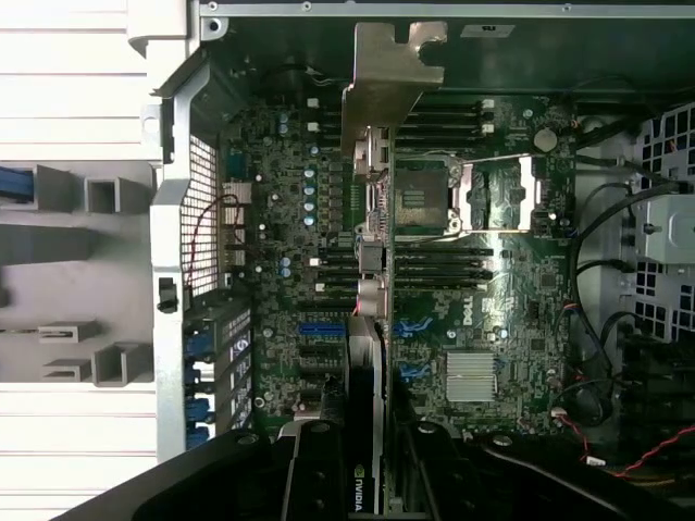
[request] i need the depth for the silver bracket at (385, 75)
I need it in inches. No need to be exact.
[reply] roughly 5 inches
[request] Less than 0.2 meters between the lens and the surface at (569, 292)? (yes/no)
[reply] no
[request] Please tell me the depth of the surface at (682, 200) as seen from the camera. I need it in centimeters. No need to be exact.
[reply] roughly 30 centimeters
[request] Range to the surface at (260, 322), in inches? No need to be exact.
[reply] roughly 15 inches
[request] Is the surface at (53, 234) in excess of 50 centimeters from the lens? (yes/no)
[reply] no
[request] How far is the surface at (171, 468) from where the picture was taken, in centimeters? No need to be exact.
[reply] roughly 9 centimeters
